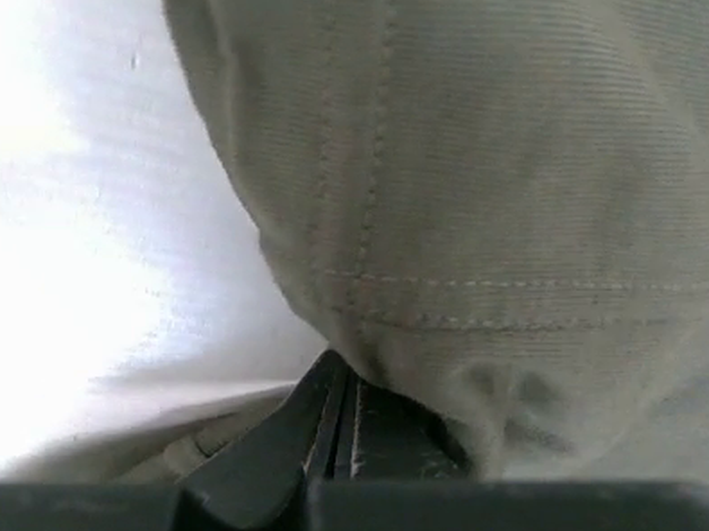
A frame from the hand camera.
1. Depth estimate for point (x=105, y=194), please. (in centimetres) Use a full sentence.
Measured from the camera, point (x=105, y=194) is 10.7 cm away.
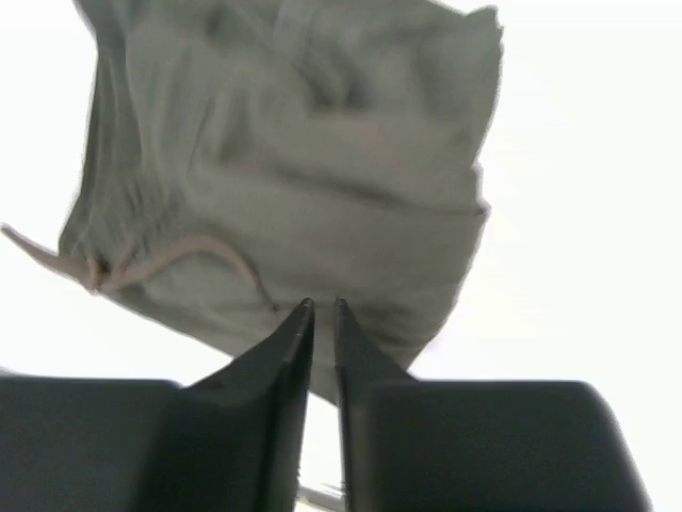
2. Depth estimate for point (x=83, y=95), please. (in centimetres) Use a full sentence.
Measured from the camera, point (x=83, y=95) is 26.8 cm away.
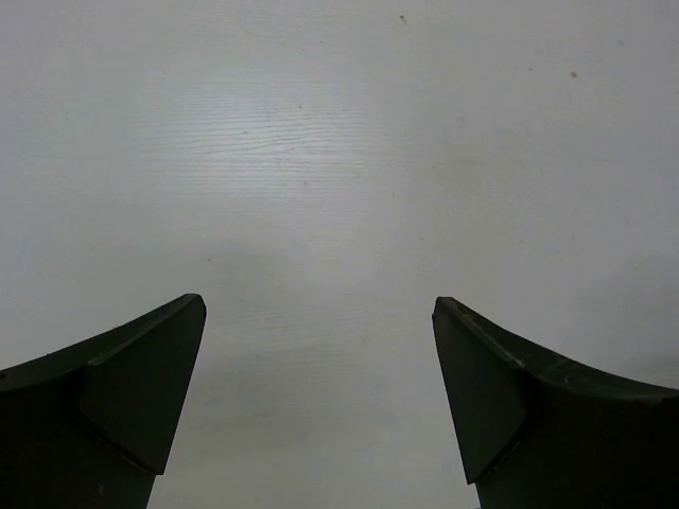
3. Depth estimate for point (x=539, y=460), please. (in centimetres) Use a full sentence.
Measured from the camera, point (x=539, y=460) is 7.4 cm away.
